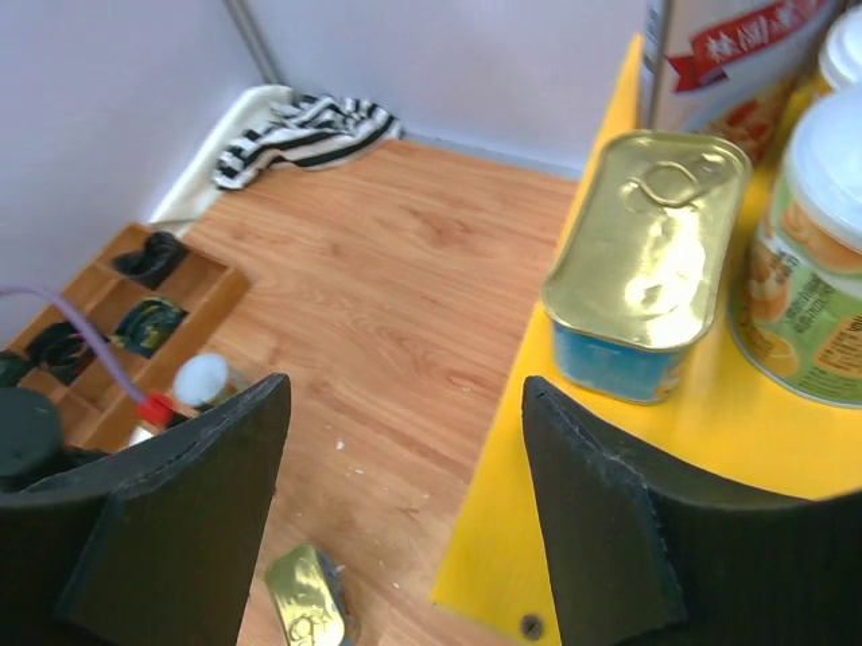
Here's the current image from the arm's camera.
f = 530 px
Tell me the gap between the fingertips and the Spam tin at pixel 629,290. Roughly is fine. about 0.09 m
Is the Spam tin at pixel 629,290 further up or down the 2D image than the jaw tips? up
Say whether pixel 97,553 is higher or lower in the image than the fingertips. lower
